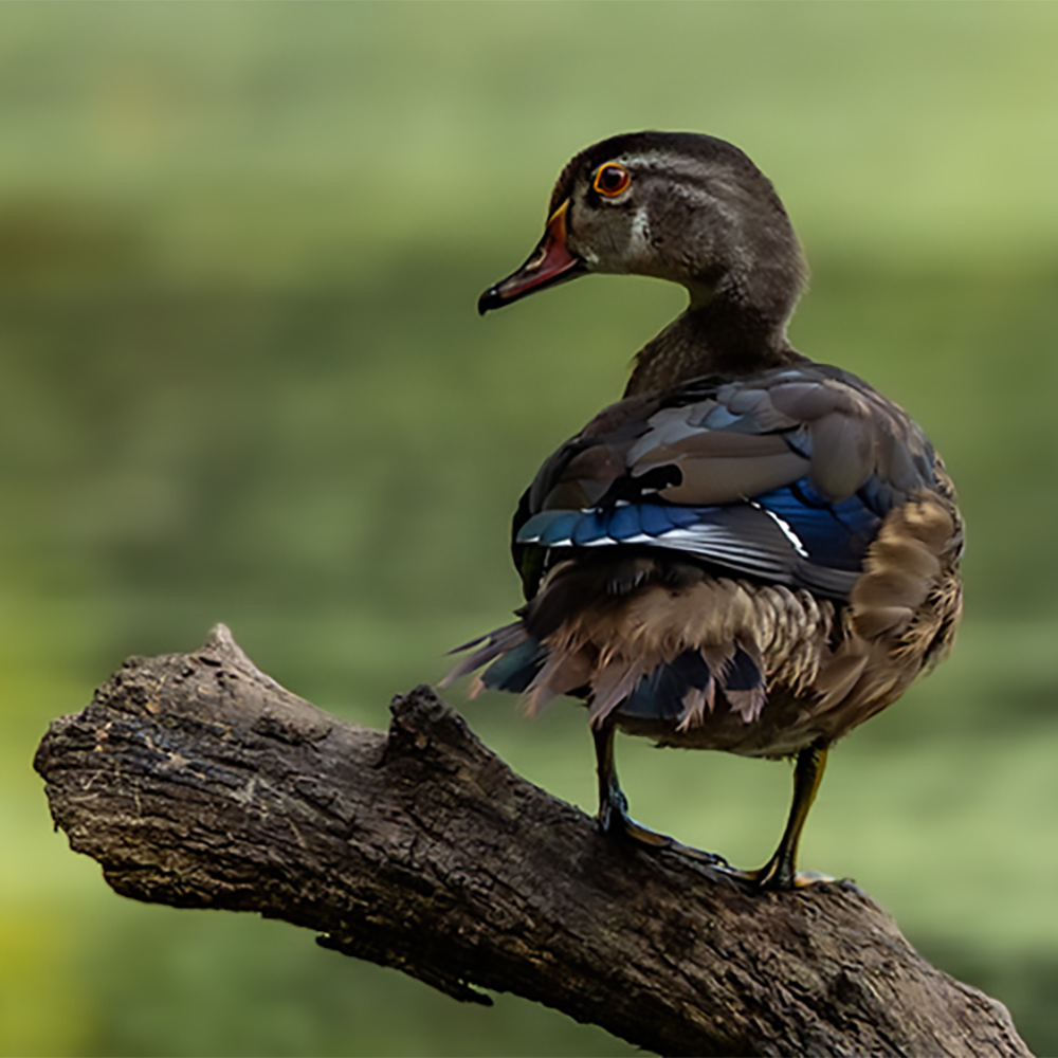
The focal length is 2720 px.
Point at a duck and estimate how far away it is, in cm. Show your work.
Pixel: (717, 502)
Edge pixels: (670, 137), (770, 888)
Apparent size = sqrt((770 - 670)**2 + (888 - 137)**2) = 758 px
Physical size ~ 26.5 cm
Depth = focal length * physical size / apparent size = 2720 * 26.5 / 758 = 95.1 cm
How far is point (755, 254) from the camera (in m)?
1.033
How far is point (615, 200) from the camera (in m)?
1.029
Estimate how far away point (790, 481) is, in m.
0.939
